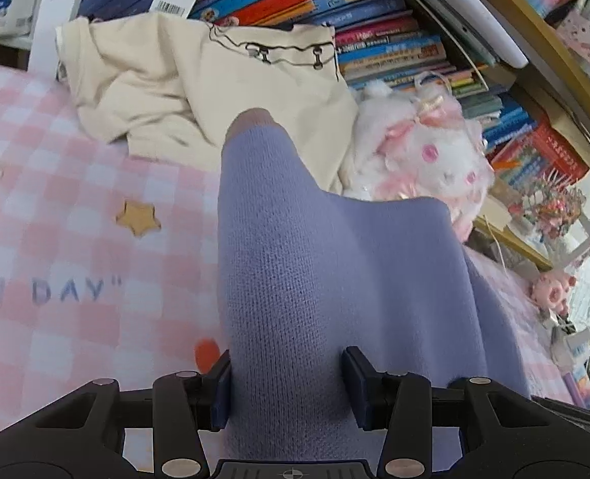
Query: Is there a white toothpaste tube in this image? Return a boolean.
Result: False
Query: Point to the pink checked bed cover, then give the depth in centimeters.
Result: <12, 218>, 21.0 centimeters
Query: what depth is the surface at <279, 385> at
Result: 12.2 centimeters
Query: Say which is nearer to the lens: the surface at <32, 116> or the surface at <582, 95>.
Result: The surface at <32, 116>
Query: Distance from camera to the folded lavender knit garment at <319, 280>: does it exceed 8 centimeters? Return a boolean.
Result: True
